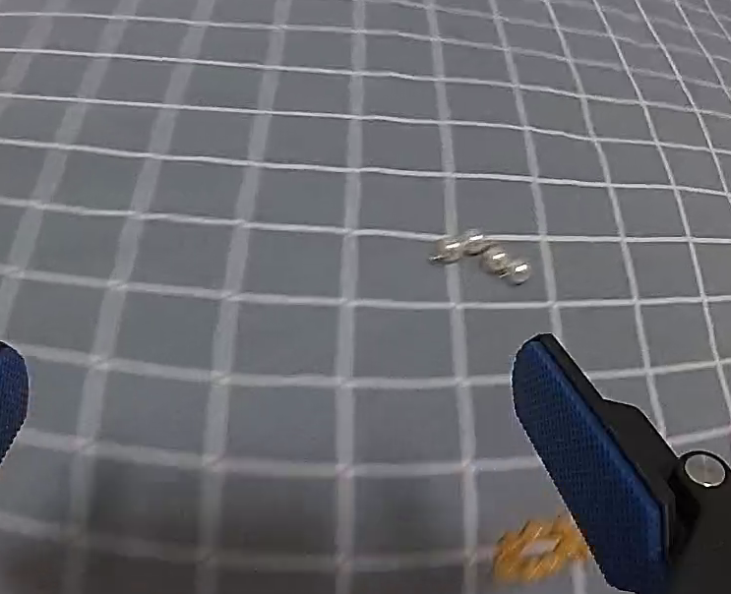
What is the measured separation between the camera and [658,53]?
0.407 m

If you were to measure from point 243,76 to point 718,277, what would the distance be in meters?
0.299

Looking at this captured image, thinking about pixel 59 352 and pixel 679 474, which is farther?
pixel 59 352

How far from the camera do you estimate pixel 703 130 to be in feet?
1.209

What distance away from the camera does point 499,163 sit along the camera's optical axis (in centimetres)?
31.8

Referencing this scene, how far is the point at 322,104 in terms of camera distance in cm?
31.8

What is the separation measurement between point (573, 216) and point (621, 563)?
0.842 ft

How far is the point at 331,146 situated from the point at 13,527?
9.25 inches

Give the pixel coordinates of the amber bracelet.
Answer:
[539, 552]

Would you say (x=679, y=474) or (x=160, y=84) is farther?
(x=160, y=84)

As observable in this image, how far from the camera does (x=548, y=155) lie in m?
0.328

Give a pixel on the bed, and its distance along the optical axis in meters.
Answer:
(274, 30), 0.341 meters

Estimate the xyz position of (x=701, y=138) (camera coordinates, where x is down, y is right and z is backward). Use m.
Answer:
(-0.096, 0.238, -0.364)

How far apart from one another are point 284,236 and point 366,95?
10.6 centimetres

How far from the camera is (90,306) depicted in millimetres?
240

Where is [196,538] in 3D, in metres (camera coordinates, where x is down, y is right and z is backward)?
(0.093, -0.059, -0.210)

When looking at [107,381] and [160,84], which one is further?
[160,84]

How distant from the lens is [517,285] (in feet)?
0.934

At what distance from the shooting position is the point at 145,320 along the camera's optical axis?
0.798 ft
